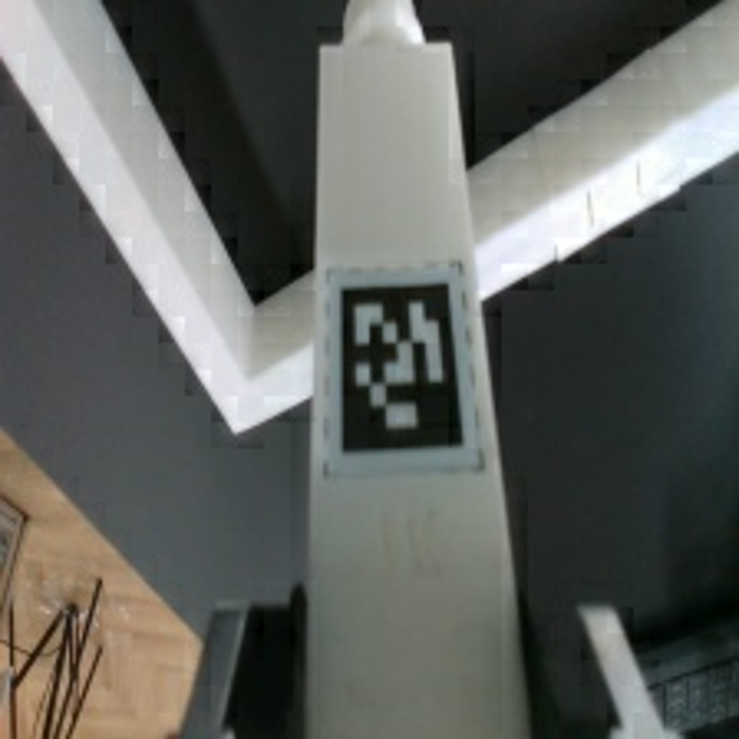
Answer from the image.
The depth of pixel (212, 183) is 0.250m.
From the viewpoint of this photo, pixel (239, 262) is 0.273m away.
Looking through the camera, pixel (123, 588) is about 2.210m away.
